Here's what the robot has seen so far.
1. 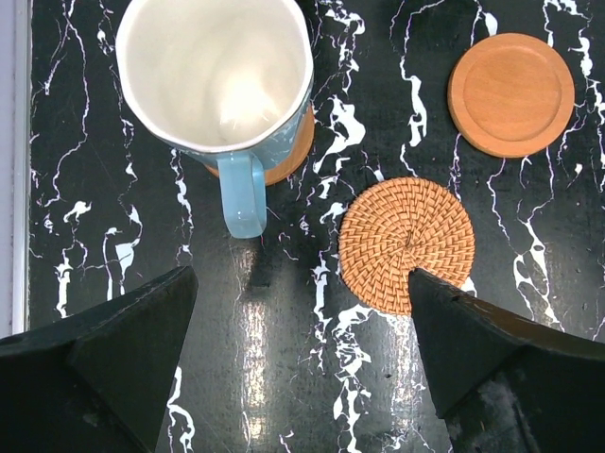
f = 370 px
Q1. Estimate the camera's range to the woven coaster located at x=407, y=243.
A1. 0.262 meters

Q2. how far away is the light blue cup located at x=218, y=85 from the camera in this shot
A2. 0.243 meters

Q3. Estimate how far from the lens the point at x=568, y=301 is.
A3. 0.266 meters

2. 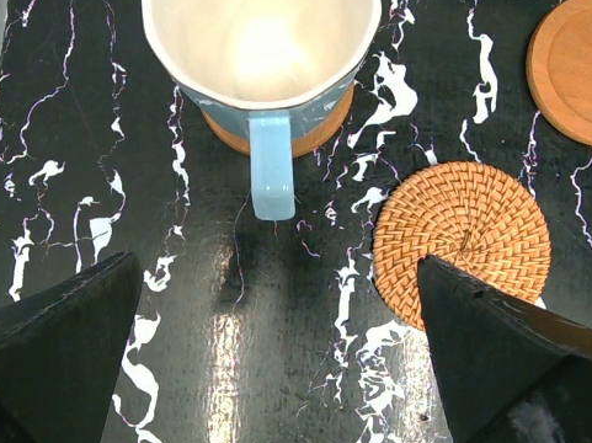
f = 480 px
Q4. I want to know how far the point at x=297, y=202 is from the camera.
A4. 0.275 meters

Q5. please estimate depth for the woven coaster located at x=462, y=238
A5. 0.267 meters

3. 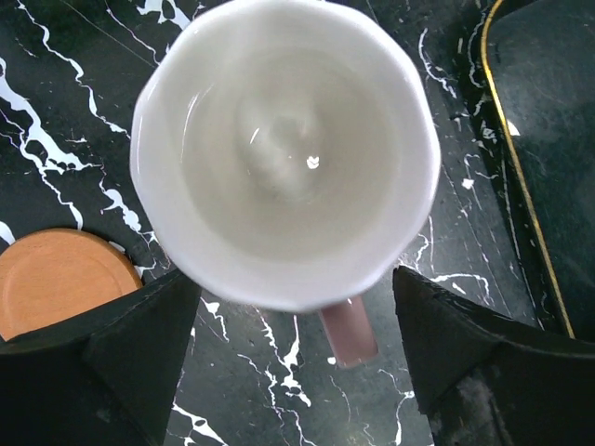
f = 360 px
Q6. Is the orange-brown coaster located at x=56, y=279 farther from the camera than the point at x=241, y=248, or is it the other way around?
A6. The orange-brown coaster located at x=56, y=279

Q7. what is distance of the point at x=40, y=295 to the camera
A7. 0.211 meters

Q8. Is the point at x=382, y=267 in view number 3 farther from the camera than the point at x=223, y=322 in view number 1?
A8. No

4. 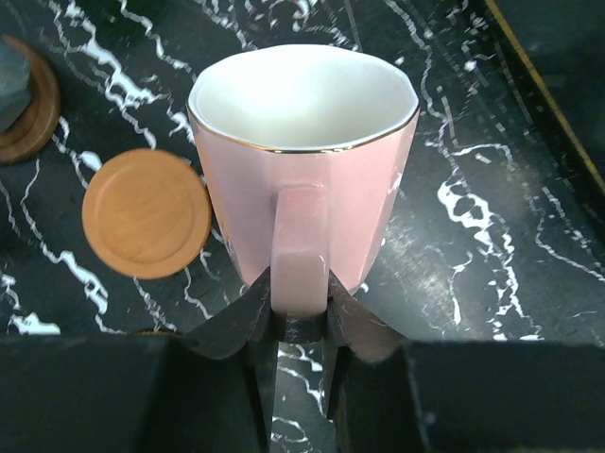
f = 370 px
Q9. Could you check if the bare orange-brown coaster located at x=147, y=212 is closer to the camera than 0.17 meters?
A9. No

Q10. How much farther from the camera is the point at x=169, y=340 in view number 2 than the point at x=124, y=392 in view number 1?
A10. 0.180 meters

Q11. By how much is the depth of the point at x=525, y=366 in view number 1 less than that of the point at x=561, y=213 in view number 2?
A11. 0.205 meters

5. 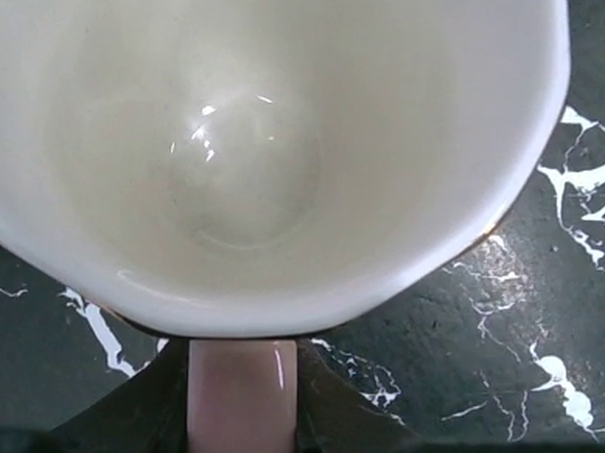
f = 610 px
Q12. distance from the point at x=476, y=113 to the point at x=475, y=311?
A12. 0.131 meters

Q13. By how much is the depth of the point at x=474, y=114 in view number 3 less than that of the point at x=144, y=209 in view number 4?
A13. 0.051 meters

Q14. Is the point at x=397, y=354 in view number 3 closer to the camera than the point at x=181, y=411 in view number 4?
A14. No

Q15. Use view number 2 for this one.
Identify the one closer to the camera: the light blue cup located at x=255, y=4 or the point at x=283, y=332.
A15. The light blue cup located at x=255, y=4

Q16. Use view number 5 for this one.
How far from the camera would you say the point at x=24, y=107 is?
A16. 0.090 meters

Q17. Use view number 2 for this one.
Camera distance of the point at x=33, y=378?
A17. 0.088 meters

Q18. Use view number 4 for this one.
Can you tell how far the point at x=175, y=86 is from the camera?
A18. 0.258 meters

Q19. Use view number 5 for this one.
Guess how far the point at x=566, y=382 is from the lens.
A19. 0.207 meters

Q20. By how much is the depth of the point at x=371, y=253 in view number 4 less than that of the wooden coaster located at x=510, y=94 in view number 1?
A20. 0.113 meters

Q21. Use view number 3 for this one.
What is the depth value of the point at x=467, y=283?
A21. 0.223 meters

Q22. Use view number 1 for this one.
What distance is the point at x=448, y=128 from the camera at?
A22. 0.270 meters

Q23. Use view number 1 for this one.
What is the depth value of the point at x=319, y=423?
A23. 0.266 meters

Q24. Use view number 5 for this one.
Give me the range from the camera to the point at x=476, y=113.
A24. 0.086 meters

